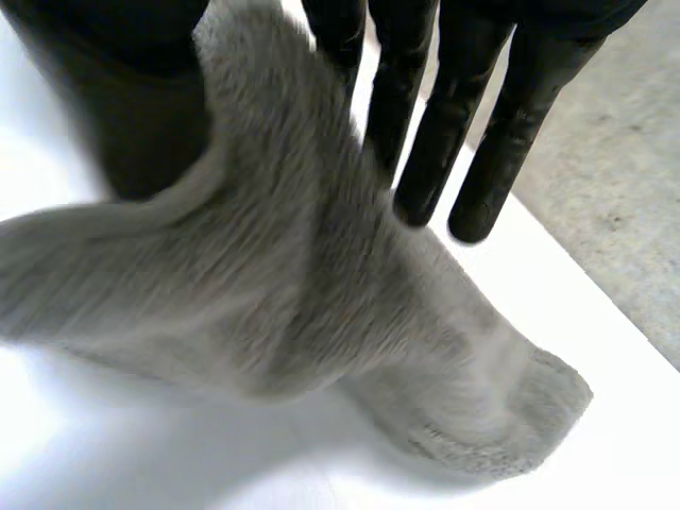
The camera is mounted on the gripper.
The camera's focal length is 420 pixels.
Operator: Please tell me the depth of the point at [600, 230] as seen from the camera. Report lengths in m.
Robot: 0.574
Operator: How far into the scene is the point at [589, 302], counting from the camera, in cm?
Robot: 53.6
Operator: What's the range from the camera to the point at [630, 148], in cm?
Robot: 53.9
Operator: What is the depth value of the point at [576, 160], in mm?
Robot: 582
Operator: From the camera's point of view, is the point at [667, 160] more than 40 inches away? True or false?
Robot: False
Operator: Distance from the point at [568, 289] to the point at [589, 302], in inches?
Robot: 1.2
